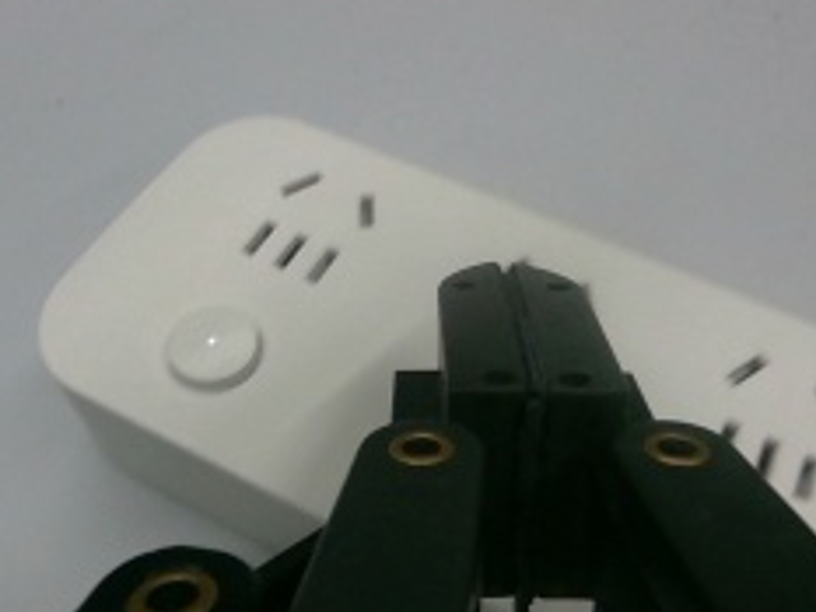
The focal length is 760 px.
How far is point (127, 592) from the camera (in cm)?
6.2
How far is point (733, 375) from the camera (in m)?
0.124
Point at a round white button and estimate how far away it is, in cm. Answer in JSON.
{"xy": [211, 351], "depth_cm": 12.1}
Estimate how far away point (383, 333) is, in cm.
12.5
